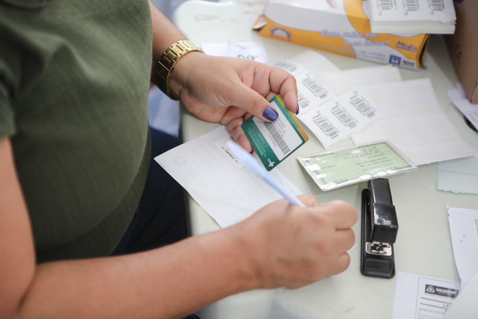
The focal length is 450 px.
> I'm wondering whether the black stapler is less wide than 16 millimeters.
no
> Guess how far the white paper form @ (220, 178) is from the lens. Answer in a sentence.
The depth is 460 millimeters.
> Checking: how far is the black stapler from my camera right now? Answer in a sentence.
The depth is 403 millimeters.
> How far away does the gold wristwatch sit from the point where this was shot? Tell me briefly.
Somewhere near 515 millimeters.
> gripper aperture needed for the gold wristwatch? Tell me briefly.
18 millimeters wide.
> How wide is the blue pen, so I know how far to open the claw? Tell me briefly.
7 millimeters
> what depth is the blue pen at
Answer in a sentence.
The camera is 347 millimeters from the blue pen.
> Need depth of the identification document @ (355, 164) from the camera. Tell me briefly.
Looks like 472 millimeters.
